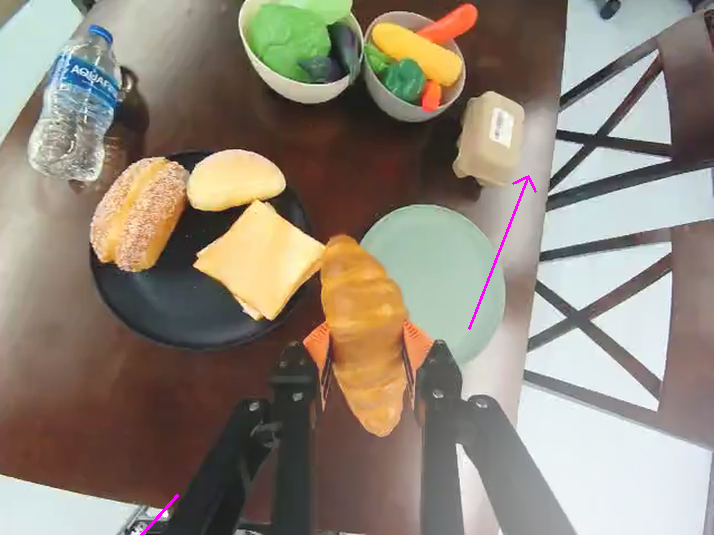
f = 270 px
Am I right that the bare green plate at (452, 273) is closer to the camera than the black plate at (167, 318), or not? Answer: No
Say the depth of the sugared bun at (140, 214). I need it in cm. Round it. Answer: 28 centimetres
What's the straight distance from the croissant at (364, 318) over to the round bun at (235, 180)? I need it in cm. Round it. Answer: 26 centimetres
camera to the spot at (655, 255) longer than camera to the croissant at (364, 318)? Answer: Yes
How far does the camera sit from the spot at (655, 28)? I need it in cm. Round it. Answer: 198 centimetres
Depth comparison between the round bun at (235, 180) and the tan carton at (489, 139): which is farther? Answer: The tan carton
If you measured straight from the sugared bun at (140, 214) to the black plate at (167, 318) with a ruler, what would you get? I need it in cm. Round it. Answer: 12 centimetres
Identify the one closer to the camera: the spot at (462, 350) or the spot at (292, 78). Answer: The spot at (292, 78)
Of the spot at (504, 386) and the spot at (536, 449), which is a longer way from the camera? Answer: The spot at (536, 449)
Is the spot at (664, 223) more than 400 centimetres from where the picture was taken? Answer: No
